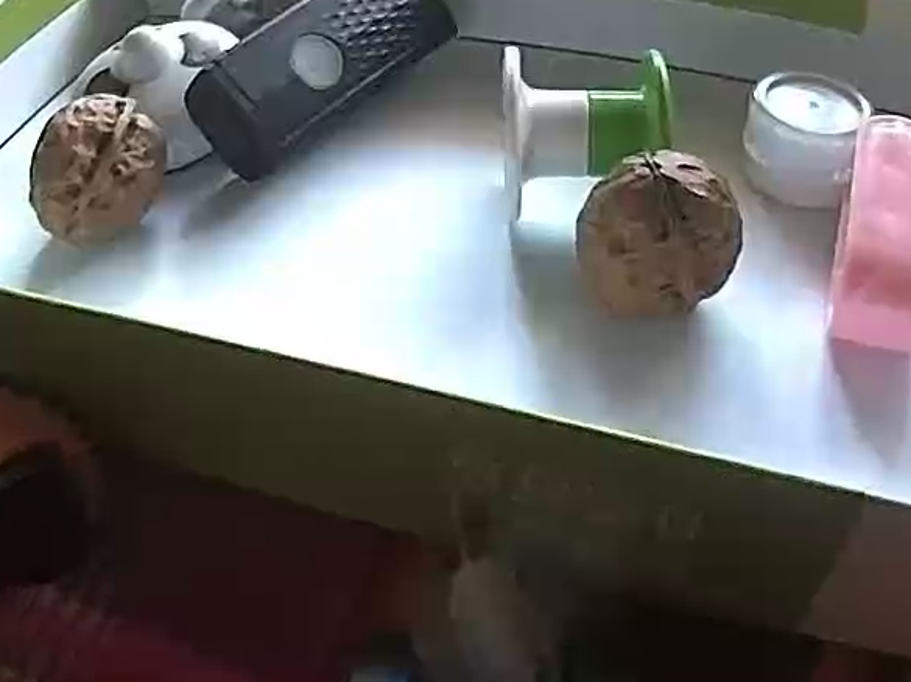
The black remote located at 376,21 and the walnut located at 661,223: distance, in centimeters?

Just about 9.6 centimeters.

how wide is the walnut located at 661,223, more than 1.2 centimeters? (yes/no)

Yes.

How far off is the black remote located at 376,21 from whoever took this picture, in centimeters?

That's 20.4 centimeters.

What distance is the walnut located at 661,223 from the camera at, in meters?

Close to 0.149 meters.

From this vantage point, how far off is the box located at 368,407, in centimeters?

Depth: 11.9 centimeters.

